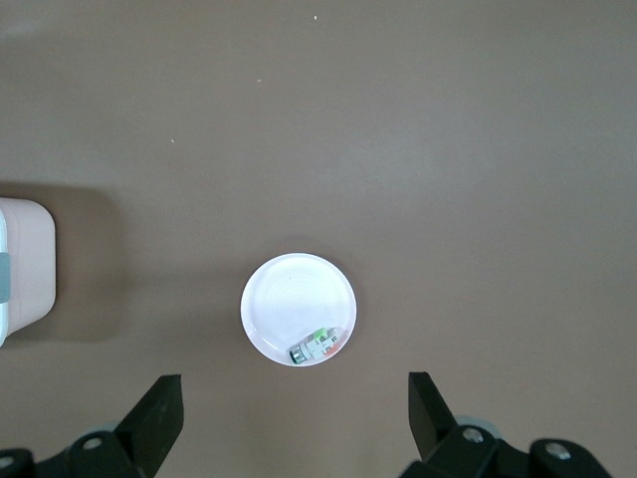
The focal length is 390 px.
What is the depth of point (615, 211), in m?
0.61
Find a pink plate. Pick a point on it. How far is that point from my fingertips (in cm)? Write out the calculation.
Where the fingertips would meet: pixel (295, 380), depth: about 16.4 cm
Pink plate: pixel (289, 289), depth: about 63.0 cm
Ahead = object depth - fingertip depth = 63.0 - 16.4 = 46.6 cm
Right of the fingertips: about -4.1 cm
Down from the fingertips: about 2.0 cm
Total distance = sqrt(ahead^2 + right^2 + down^2) = sqrt(46.6^2 + (-4.1)^2 + 2.0^2) = 46.8 cm
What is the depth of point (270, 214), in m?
0.62
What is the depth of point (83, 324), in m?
0.64
